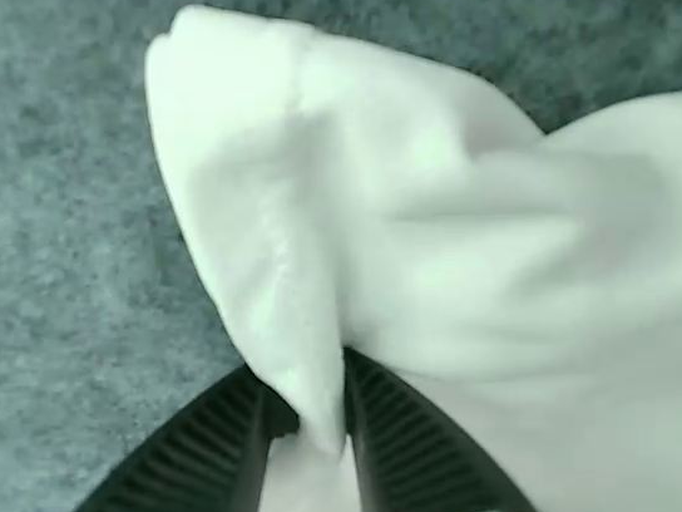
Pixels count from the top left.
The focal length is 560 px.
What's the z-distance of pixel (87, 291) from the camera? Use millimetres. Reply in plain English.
That's 88 millimetres.
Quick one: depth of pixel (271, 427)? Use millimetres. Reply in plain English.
110 millimetres.
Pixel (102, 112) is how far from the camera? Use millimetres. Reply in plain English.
The depth is 74 millimetres.
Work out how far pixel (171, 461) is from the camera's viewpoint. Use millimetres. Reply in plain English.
It's 91 millimetres away.
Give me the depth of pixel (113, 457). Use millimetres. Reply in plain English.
Depth: 107 millimetres.
